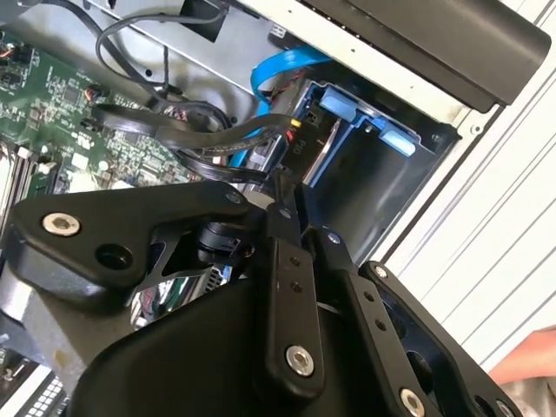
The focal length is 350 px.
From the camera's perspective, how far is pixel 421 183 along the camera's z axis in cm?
16.2

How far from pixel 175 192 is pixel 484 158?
301mm

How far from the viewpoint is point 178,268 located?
10.7 cm

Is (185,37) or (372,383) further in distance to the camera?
(185,37)

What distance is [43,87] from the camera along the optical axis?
0.292 meters

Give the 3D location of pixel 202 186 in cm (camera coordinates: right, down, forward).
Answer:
(-2.4, -0.7, 11.0)

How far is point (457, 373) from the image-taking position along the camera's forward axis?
0.083 m

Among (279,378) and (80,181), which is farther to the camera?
(80,181)

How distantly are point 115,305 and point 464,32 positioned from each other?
0.149m

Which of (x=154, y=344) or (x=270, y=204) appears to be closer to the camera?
(x=154, y=344)

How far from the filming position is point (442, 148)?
15.6cm

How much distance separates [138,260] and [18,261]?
22mm

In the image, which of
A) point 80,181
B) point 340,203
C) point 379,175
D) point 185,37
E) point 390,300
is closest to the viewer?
point 390,300

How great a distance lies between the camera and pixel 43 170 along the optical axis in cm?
29.8

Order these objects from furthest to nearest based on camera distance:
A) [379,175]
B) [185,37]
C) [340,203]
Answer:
1. [340,203]
2. [379,175]
3. [185,37]

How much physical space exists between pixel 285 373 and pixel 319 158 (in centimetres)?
12.5

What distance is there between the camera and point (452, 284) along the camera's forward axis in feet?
1.166

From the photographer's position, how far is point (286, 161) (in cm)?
17.0

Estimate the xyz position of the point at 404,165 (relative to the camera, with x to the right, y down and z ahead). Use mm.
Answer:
(72, -23, 194)

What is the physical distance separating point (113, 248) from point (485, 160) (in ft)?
1.070

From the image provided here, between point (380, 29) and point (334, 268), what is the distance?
3.65 inches

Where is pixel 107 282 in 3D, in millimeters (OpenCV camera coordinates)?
(-33, 15, 66)

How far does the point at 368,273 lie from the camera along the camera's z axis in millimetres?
117
